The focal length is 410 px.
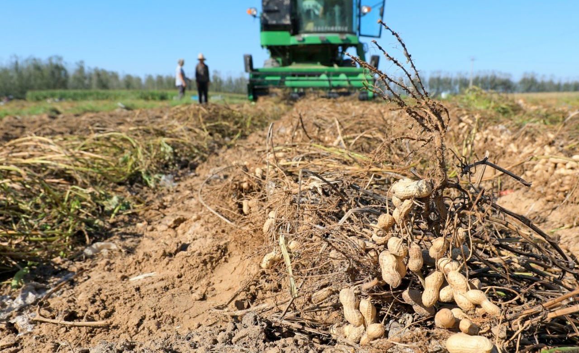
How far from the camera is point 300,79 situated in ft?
34.7

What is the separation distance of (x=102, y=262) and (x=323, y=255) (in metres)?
1.88

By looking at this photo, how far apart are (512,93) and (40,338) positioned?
32.0ft

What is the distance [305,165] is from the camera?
9.59ft

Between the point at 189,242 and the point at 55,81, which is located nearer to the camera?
the point at 189,242

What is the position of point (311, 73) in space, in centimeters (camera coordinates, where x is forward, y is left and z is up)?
(1072, -59, 271)

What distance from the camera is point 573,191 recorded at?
10.5 ft

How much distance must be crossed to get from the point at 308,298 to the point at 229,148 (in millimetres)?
4674

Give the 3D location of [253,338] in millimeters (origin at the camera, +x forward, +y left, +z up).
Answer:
(1740, 151, -690)

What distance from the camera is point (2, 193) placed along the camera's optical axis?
341 centimetres

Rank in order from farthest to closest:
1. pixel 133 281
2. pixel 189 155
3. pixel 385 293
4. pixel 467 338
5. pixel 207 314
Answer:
1. pixel 189 155
2. pixel 133 281
3. pixel 207 314
4. pixel 385 293
5. pixel 467 338

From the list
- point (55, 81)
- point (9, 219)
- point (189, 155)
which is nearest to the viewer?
point (9, 219)

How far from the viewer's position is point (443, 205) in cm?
147

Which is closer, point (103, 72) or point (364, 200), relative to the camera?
point (364, 200)

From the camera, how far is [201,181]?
4.48m

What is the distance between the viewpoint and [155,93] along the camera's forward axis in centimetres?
2555

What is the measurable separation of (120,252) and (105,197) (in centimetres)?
105

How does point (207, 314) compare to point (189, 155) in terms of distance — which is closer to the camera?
point (207, 314)

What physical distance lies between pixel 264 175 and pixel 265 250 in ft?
3.06

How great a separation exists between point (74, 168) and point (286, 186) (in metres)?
2.52

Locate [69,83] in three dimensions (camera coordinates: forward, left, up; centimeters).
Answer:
(3197, 1717, 730)

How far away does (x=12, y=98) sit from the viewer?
23219 millimetres

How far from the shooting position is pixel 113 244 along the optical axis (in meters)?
3.14
